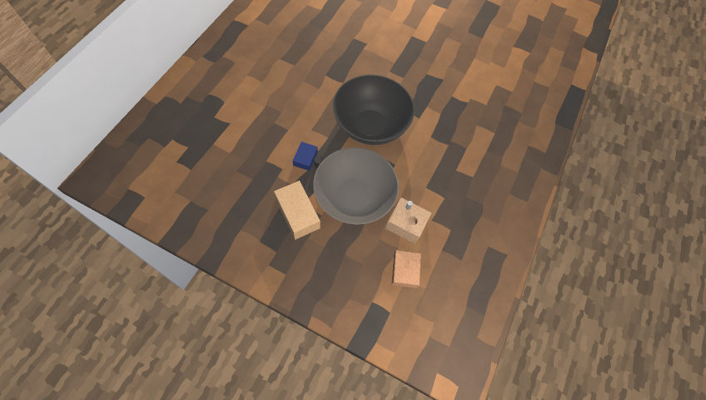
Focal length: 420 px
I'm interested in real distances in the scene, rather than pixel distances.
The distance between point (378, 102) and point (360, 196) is 260 millimetres.
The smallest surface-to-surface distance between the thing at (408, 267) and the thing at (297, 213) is 167 millimetres.
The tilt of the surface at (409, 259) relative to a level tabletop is 0°.
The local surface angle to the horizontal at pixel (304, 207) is 0°.
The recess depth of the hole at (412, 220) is 21 millimetres.
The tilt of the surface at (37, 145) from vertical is 0°.
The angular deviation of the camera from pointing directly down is 25°.
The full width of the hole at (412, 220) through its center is 20 millimetres.
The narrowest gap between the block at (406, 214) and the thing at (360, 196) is 7 millimetres.
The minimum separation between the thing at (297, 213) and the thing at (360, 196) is 14 millimetres.
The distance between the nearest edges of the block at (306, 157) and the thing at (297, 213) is 51 millimetres.
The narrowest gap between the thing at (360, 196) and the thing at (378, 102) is 13 millimetres.
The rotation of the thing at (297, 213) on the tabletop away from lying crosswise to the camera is 63°.
